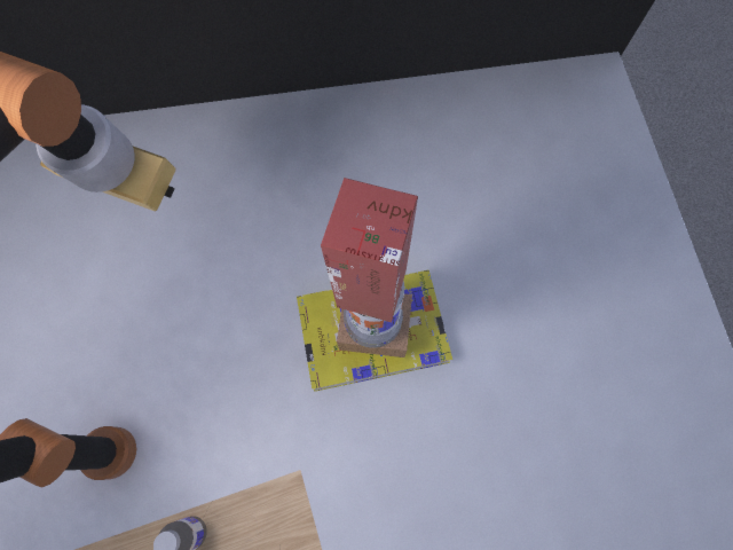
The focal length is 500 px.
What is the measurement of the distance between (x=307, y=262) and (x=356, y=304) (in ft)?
1.09

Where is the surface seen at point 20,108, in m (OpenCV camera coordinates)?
(-0.252, -0.121, 0.368)

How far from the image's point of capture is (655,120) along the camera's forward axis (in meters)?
2.04

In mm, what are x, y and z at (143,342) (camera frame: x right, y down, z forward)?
(-370, 111, 839)

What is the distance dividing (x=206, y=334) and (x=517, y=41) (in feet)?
2.56

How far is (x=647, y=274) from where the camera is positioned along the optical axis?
863 mm

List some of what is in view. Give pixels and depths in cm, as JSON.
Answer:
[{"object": "bottle", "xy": [181, 535], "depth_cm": 66.7}, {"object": "box", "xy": [369, 248], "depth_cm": 42.4}]

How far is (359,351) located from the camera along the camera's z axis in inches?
30.88

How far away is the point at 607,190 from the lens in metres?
0.92

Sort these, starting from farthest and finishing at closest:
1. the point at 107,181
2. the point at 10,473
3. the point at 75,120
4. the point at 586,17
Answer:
the point at 586,17 → the point at 10,473 → the point at 107,181 → the point at 75,120

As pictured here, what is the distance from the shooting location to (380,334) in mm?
696

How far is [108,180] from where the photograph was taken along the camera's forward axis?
495 millimetres

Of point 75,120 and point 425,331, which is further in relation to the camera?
point 425,331

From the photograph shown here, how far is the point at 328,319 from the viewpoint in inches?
32.04

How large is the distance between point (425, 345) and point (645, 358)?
1.176ft

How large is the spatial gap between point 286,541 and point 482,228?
59.3 centimetres

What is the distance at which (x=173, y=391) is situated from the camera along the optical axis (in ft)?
2.66

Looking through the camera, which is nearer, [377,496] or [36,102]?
[36,102]
